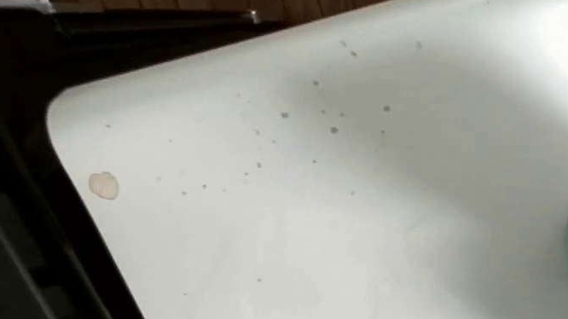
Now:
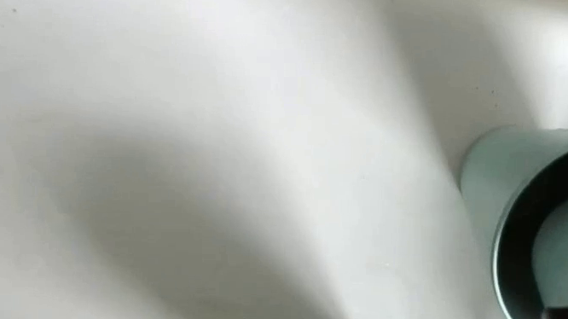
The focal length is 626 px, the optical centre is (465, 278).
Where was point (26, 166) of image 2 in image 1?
[419, 266]
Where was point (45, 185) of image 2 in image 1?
[438, 277]
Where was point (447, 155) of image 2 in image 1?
out of view
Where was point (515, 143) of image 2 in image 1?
out of view
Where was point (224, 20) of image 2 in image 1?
[560, 62]
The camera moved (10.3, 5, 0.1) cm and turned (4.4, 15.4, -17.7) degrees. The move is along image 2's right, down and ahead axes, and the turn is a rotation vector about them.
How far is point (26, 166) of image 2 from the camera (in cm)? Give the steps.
In image 1: (419, 266)
Lens distortion: small
Corrected for the turn = (419, 266) rotated by (-4.4, -15.4, 17.7) degrees = (243, 273)
Parallax in x = 243 - 26 = 217 px
Pixels from centre = 243 - 465 = -222 px
Depth = (focal length * move right - pixels from centre * move ahead) / parallax = (626 * 10.3 - (-222) * 0.1) / 217 = (6447.8 - (-22.2)) / 217 = 6470 / 217 = 29.8 cm
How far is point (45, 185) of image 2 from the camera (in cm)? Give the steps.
In image 1: (438, 277)
Lens distortion: small
Corrected for the turn = (438, 277) rotated by (-4.4, -15.4, 17.7) degrees = (260, 290)
Parallax in x = 260 - 45 = 215 px
Pixels from centre = 260 - 465 = -205 px
Depth = (focal length * move right - pixels from centre * move ahead) / parallax = (626 * 10.3 - (-205) * 0.1) / 215 = (6447.8 - (-20.5)) / 215 = 6468.3 / 215 = 30.1 cm
